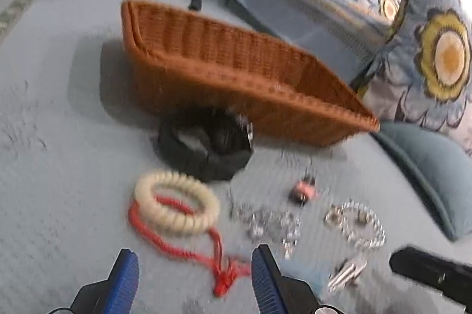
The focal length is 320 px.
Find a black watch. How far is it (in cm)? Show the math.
Position in the image: (229, 132)
Edges: (158, 144), (252, 144)
Apparent span = 252 - 158 = 94 px
True span: about 7.0 cm
Distance = focal length * true span / apparent span = 320 * 7.0 / 94 = 23.8 cm
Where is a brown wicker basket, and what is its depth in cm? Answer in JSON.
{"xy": [264, 69], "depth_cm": 42.2}
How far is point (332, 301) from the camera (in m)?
0.192
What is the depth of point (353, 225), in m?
0.262
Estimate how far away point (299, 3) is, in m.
0.763
